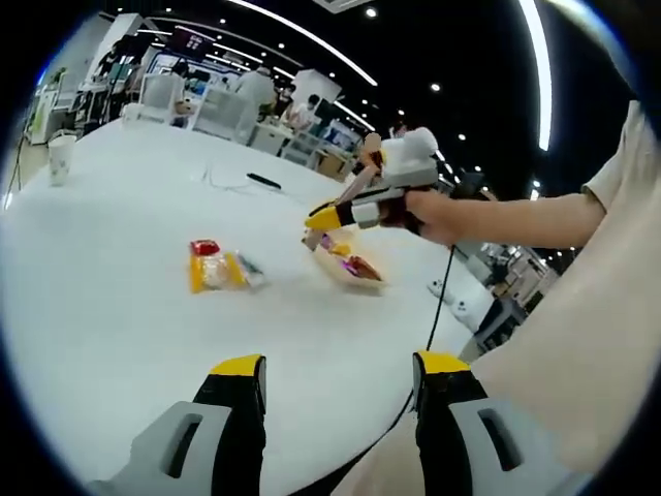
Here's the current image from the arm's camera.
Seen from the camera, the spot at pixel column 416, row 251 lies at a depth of 100.5 cm.
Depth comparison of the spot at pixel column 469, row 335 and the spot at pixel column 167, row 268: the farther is the spot at pixel column 469, row 335.
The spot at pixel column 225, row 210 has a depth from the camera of 40.3 cm.
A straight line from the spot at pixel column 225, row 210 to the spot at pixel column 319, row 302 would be 26.6 cm long.
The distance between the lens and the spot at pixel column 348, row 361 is 27.3 cm.
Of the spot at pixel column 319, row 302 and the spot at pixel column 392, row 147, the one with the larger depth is the spot at pixel column 319, row 302.
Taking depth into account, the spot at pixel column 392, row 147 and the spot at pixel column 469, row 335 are 61.1 cm apart.
